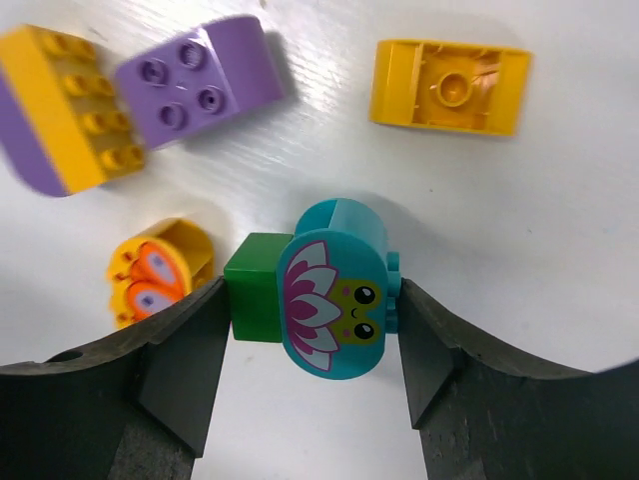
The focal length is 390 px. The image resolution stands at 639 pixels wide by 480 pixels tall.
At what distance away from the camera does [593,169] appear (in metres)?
0.175

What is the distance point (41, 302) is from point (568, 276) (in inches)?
11.22

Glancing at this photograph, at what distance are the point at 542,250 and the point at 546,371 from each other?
0.143 m

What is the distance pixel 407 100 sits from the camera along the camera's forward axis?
0.153m

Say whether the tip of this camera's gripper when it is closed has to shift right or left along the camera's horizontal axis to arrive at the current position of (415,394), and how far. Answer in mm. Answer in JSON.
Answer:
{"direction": "right", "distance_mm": 31}

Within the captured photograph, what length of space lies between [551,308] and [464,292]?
0.045 meters

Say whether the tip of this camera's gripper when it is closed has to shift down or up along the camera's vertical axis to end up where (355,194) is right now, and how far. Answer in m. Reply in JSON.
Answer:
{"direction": "up", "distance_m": 0.039}

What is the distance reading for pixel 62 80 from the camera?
154mm

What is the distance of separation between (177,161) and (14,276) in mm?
122

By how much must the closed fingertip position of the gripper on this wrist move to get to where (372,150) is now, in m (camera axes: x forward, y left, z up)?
(0.031, -0.026, 0.059)

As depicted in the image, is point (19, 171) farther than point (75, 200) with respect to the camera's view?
No

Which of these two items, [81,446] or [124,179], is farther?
[124,179]

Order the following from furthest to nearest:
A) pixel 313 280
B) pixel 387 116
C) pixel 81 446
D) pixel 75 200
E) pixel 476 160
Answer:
pixel 75 200
pixel 476 160
pixel 387 116
pixel 313 280
pixel 81 446

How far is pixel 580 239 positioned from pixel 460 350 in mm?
142

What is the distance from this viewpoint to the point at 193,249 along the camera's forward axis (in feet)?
0.614

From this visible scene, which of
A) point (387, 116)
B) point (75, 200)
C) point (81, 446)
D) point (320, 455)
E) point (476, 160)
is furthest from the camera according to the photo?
point (320, 455)

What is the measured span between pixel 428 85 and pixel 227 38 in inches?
3.04

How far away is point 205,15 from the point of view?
0.549 feet

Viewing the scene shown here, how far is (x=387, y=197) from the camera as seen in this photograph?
18.6 centimetres

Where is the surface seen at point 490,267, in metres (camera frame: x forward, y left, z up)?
(0.194, -0.080, -0.015)

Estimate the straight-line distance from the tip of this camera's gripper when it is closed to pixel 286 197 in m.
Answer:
0.058

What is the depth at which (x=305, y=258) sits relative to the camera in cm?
13.1

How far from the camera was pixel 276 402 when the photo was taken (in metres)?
0.231

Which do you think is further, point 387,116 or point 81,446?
point 387,116

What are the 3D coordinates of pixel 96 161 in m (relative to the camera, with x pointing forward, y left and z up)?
(0.160, 0.096, 0.031)

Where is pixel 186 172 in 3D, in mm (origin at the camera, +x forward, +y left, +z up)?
(190, 69, 31)

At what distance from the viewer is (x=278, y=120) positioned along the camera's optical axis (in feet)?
0.588
